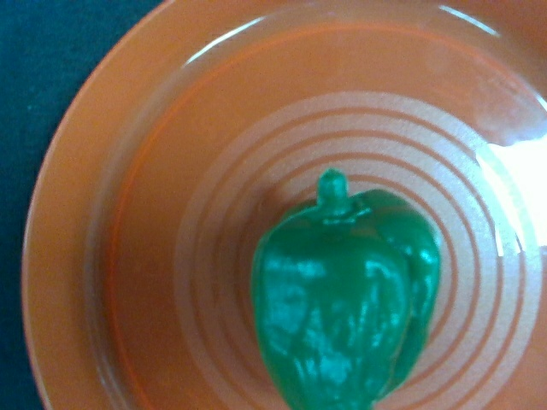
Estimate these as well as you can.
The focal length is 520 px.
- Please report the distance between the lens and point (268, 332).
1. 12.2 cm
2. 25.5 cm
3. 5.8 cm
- 1
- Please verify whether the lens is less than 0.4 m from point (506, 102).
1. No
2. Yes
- 2
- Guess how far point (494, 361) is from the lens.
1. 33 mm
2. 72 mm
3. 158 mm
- 3
